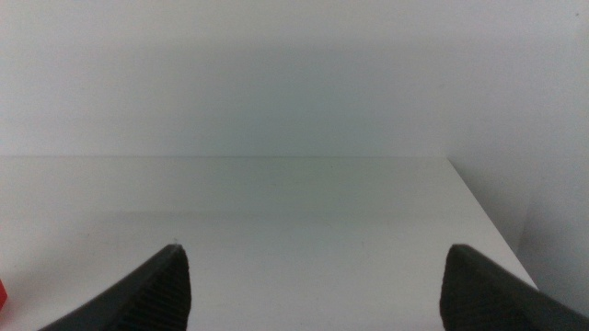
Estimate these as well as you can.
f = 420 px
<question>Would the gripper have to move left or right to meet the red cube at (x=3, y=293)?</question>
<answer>From the hand's current position, the red cube at (x=3, y=293) is to the left.</answer>
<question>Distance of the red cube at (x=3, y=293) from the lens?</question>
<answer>Relative to the camera, the red cube at (x=3, y=293) sits at a depth of 14.6 in.</answer>
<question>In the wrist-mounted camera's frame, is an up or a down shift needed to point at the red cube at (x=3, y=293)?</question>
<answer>To point right at the red cube at (x=3, y=293), the image-frame shift for the gripper is down.</answer>
